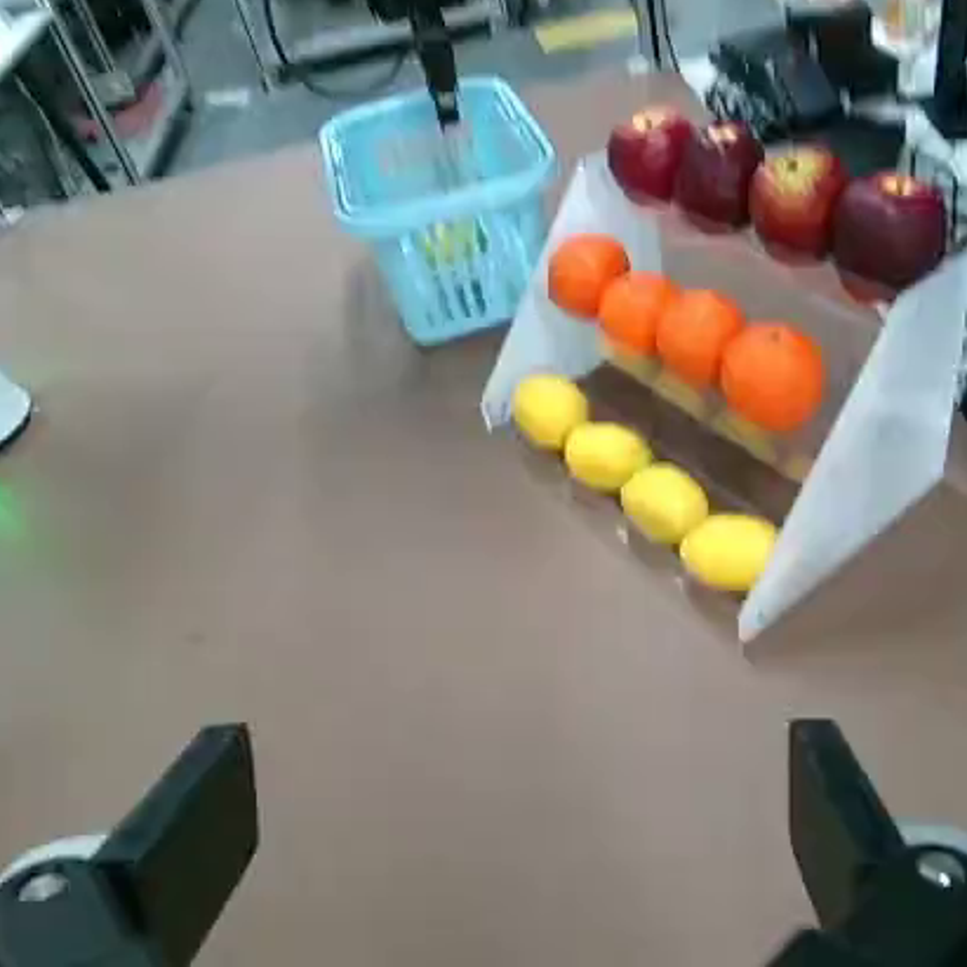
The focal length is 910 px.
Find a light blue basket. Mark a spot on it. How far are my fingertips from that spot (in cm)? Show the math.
Where the fingertips would meet: pixel (529, 725), depth: about 15.6 cm
Light blue basket: pixel (448, 212), depth: about 88.8 cm
Forward = object depth - fingertip depth = 88.8 - 15.6 = 73.2 cm
Right of the fingertips: about -11.9 cm
Down from the fingertips: about -24.3 cm
Distance = sqrt(forward^2 + right^2 + down^2) = sqrt(73.2^2 + (-11.9)^2 + (-24.3)^2) = 78.0 cm
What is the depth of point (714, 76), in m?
1.564
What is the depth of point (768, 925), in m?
0.516
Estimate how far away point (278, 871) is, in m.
0.581
